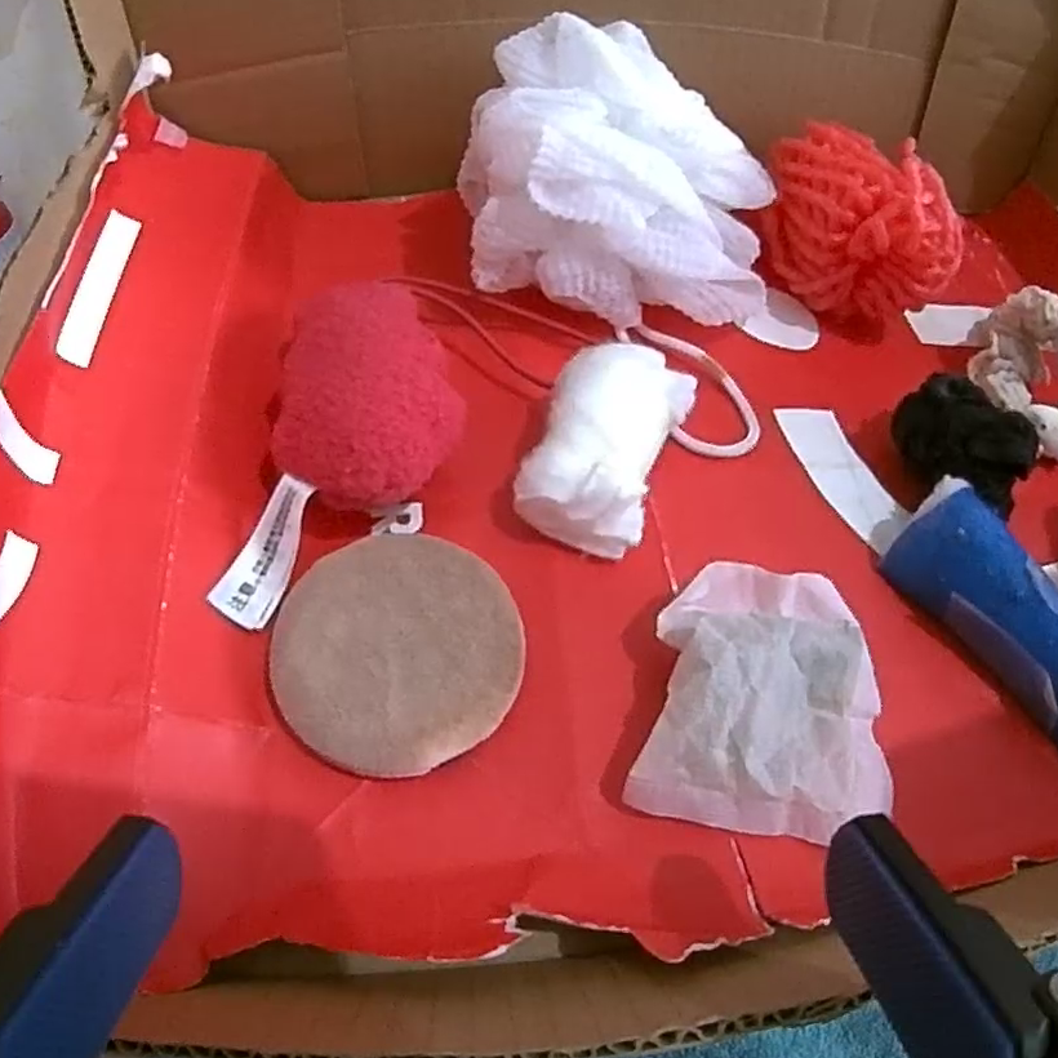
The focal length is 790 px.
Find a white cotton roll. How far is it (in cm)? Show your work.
Position in the image: (617, 403)
Opposite edges: (548, 422), (654, 464)
Span in the image = sqrt((654 - 548)**2 + (464 - 422)**2) = 114 px
Physical span ~ 2.5 cm
Depth = focal length * physical span / span in the image = 790 * 2.5 / 114 = 17.3 cm
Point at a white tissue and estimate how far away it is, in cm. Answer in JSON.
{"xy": [603, 182], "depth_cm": 17.9}
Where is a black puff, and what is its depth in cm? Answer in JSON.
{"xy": [947, 426], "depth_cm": 17.2}
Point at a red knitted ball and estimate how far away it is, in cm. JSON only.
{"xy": [367, 414], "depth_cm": 16.6}
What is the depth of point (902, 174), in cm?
18.6
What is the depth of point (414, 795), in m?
0.15
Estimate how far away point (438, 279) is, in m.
0.23
